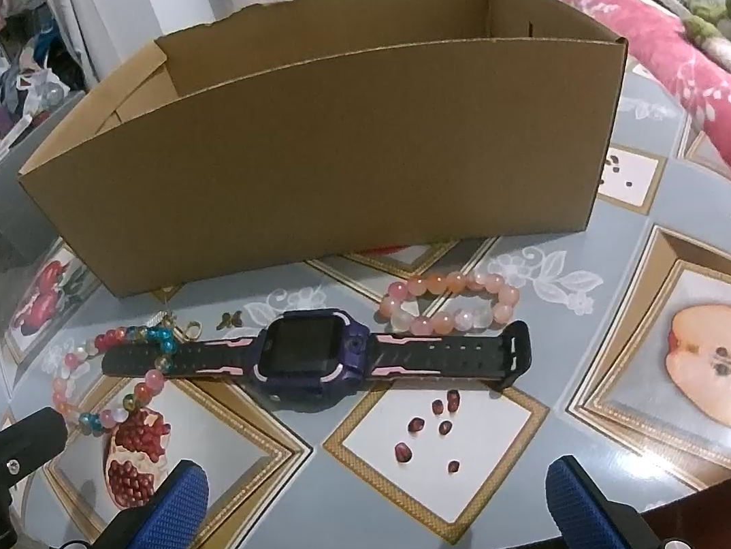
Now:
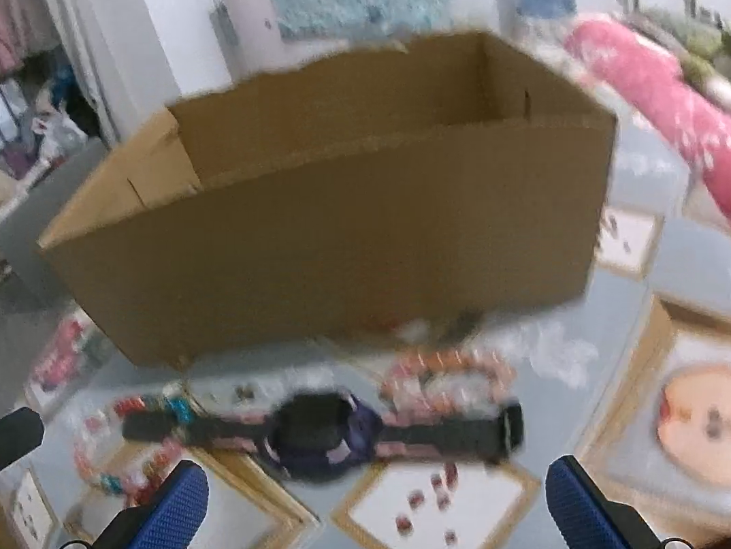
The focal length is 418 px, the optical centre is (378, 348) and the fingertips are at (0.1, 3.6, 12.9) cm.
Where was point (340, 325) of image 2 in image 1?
[335, 249]
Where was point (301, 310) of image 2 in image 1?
[294, 226]
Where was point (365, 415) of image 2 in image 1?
[361, 335]
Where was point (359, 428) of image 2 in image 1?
[355, 349]
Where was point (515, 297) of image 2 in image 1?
[518, 222]
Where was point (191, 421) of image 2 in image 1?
[175, 350]
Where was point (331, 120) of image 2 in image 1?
[325, 50]
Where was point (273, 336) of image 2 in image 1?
[263, 259]
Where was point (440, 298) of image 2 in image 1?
[441, 223]
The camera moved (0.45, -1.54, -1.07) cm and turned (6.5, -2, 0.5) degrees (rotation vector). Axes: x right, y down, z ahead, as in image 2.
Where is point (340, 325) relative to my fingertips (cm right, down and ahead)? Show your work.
Same point in image 1: (335, 249)
Lens distortion: too large to triangulate
Estimated depth ≈ 21.4 cm
Right of the camera = (x - centre x) · depth / focal length = (340 - 378) · 21.4 / 418 = -1.9 cm
Down from the camera = (y - centre y) · depth / focal length = (325 - 348) · 21.4 / 418 = -1.2 cm
From the fingertips = (right, down, depth) - fingertips = (-1.9, -1.2, 21.4) - (0.1, 3.6, 12.9) = (-2.0, -4.8, 8.5) cm
Is that point where the fingertips would close? no
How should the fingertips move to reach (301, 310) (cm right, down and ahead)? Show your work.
Same point in image 1: (294, 226)
Lens distortion: too large to triangulate
Estimated depth ≈ 19.8 cm
Right of the camera = (x - centre x) · depth / focal length = (301 - 378) · 19.8 / 418 = -3.6 cm
Down from the camera = (y - centre y) · depth / focal length = (310 - 348) · 19.8 / 418 = -1.8 cm
From the fingertips = (right, down, depth) - fingertips = (-3.6, -1.8, 19.8) - (0.1, 3.6, 12.9) = (-3.7, -5.4, 6.9) cm
Is that point where the fingertips would close? no
